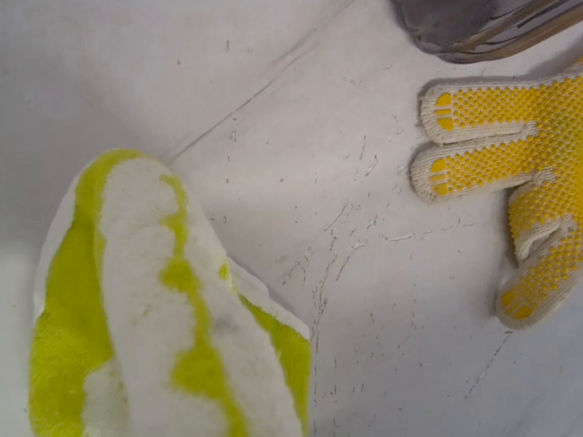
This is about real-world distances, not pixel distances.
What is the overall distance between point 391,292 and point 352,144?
7.9 centimetres

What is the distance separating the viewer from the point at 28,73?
0.134m

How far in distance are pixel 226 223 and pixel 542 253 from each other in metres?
0.185

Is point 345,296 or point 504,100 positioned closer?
point 345,296

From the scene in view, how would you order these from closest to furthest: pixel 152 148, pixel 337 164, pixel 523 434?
pixel 152 148
pixel 337 164
pixel 523 434

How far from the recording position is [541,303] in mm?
236

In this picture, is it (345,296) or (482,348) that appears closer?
(345,296)

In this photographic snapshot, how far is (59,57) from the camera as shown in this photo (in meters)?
0.139

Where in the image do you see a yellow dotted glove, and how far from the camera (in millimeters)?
(553, 154), 249 millimeters

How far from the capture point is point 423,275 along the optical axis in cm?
22.7

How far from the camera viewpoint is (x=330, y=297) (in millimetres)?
199

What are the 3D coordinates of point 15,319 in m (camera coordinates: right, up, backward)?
(-0.109, -0.037, -0.131)

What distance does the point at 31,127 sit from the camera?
0.134m

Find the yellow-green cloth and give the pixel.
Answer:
(165,339)

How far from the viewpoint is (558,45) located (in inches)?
10.79

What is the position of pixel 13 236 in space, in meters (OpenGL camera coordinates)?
(-0.109, -0.006, -0.131)

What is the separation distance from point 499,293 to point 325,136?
147 millimetres

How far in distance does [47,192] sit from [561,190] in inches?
10.77

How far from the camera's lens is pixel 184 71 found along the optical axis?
16.2 cm
